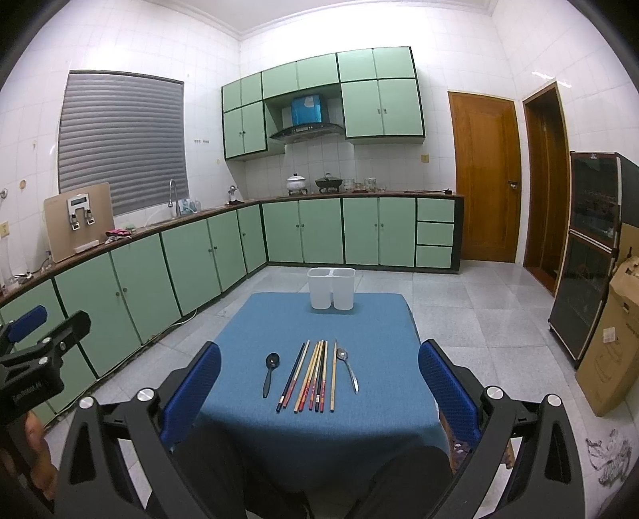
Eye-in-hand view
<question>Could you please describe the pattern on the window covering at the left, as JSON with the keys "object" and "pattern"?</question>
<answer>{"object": "window covering", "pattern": "horizontal slats"}</answer>
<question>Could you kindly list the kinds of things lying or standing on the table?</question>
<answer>Two spoons, chopsticks, white two-part holder</answer>
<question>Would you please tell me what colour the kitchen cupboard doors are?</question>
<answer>Light green</answer>
<question>Can you measure the white two-compartment holder located at (331, 288) to the metal spoon located at (347, 365) (feet)? No need to be exact. Reply in plain English.</question>
<answer>The Euclidean distance from the white two-compartment holder located at (331, 288) to the metal spoon located at (347, 365) measures 1 foot.</answer>
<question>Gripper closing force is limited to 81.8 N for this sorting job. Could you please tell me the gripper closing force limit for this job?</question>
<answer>81.8 N</answer>
<question>Depth estimate for point (249, 284), please. I need it in feet. No need to be exact. Reply in plain English.</question>
<answer>Looking through the camera, point (249, 284) is about 8 feet away.</answer>
<question>please estimate depth for point (494, 307)
I need it in feet. No need to be exact. Reply in plain English.</question>
<answer>Point (494, 307) has a depth from the camera of 5 feet.</answer>
